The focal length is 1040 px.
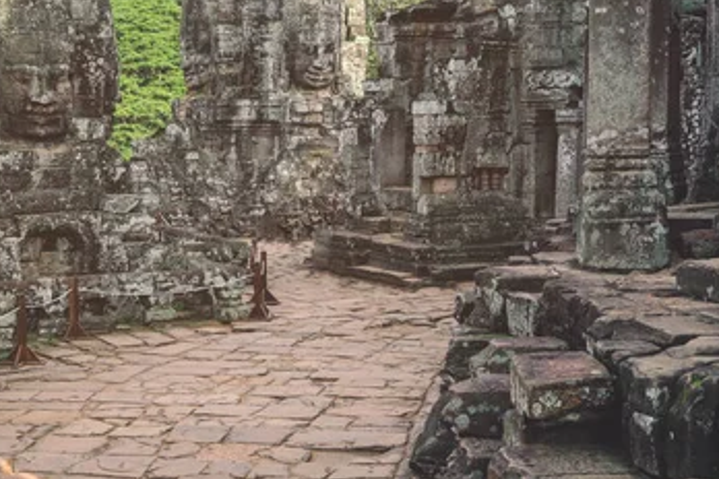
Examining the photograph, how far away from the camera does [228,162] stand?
20.9 m

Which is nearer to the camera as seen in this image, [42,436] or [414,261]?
[42,436]

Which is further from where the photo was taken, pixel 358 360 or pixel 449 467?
pixel 358 360

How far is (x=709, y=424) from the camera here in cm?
356

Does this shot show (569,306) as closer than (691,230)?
Yes

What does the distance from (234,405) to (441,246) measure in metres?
7.16

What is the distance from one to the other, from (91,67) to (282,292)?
4.32m

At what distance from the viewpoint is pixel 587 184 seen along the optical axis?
700 cm

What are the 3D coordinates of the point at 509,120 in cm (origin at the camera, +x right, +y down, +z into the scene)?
(220, -176, 1558)

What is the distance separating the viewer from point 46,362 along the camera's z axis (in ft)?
30.0

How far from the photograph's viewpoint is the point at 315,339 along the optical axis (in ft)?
34.6

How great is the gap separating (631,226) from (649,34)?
125 centimetres

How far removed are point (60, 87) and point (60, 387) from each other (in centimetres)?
393

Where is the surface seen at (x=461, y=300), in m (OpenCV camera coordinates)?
(0.74, 0.44, 7.77)

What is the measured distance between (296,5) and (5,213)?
11.4m

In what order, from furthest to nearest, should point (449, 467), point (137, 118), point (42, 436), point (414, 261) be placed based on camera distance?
point (137, 118) > point (414, 261) > point (42, 436) > point (449, 467)

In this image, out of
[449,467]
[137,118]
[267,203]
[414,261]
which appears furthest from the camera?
[137,118]

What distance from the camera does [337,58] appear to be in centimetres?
2137

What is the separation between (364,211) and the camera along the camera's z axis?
17.1 meters

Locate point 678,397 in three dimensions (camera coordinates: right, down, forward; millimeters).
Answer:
(1078, 533, 3705)

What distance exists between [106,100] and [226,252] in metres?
2.61

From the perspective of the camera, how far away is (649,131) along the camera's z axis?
6918 millimetres

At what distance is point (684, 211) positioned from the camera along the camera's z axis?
30.0 ft
